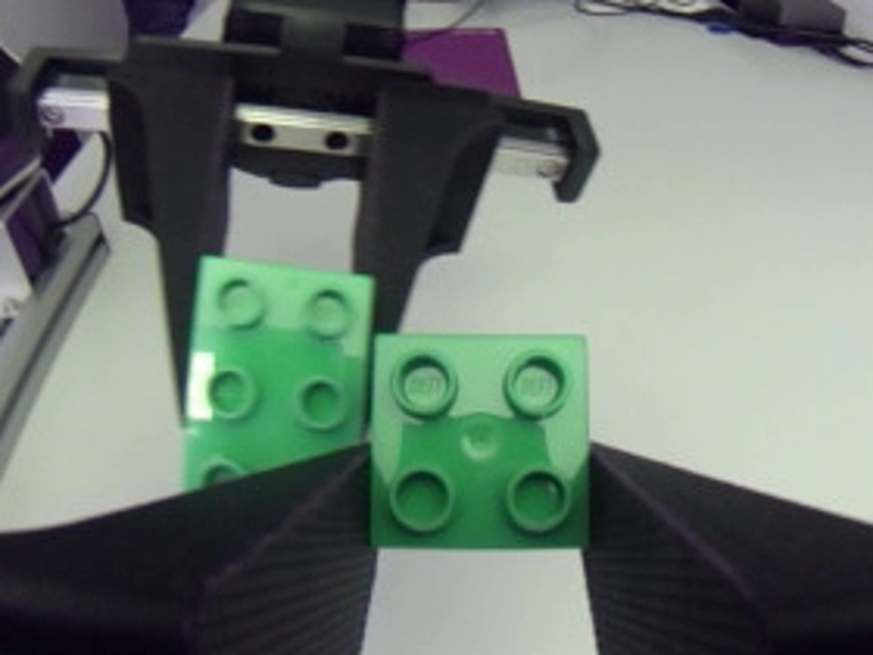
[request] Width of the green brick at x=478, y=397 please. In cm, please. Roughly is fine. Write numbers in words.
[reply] Three centimetres
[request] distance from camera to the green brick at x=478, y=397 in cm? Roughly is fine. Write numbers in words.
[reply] Eleven centimetres
